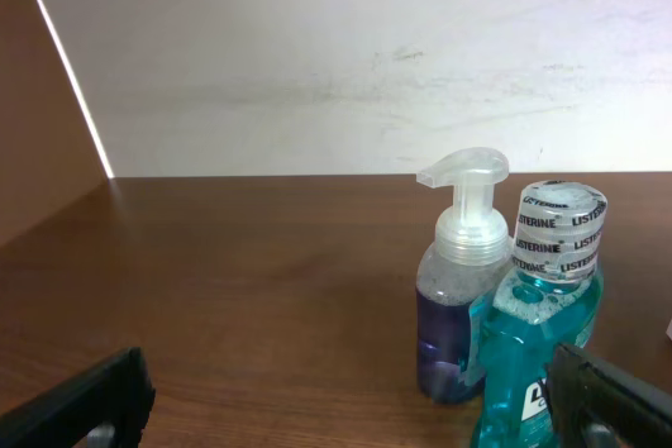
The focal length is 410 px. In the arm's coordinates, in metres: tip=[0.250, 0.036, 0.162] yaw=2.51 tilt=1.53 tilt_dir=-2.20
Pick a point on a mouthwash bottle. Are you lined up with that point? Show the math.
Mouthwash bottle: at (541, 314)
Spot straight below the gripper: below the picture
Error right in the picture: about 0.073 m
Error up in the picture: about 0.057 m
Picture right, in the arm's axes = (cos(yaw), sin(yaw)) = (cos(2.51), sin(2.51)) = (-0.807, 0.590)
Picture up, in the arm's axes = (-sin(yaw), cos(yaw)) = (-0.590, -0.807)
Move = error right * picture right + error up * picture up = 0.073 * (-0.807, 0.590) + 0.057 * (-0.590, -0.807) = (-0.093, -0.003) m
New position = tip + move = (0.250, 0.036) + (-0.093, -0.003) = (0.157, 0.033) m
Distance to move = sqrt((-0.093)^2 + (-0.003)^2) = 0.093 m
Lined up (within 0.02 m)? 0.093 >= 0.02, so no
